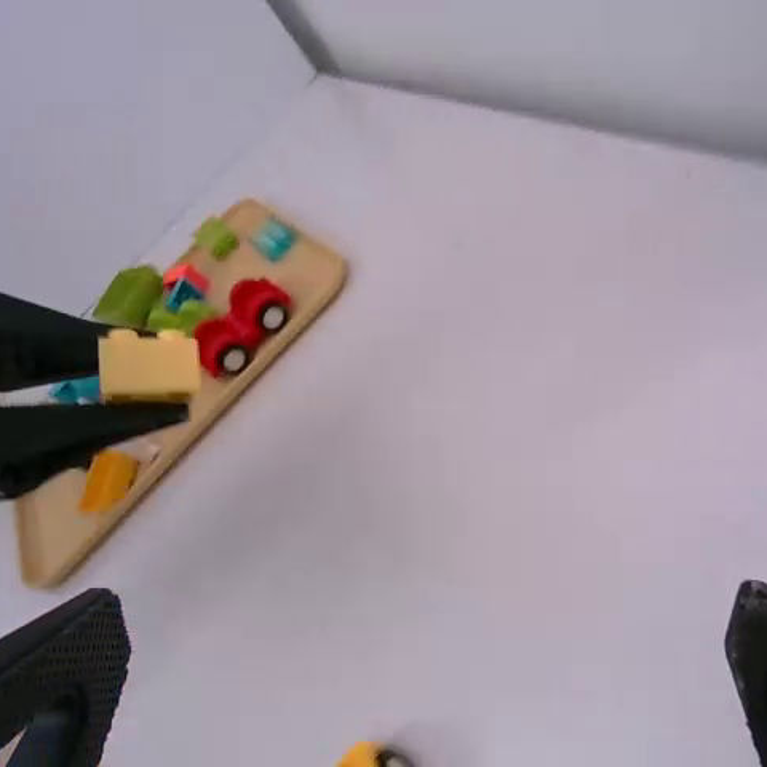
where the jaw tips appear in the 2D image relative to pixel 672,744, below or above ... above
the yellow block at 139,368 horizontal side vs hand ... left
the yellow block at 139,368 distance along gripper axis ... 0.124 m
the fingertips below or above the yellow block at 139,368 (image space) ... below
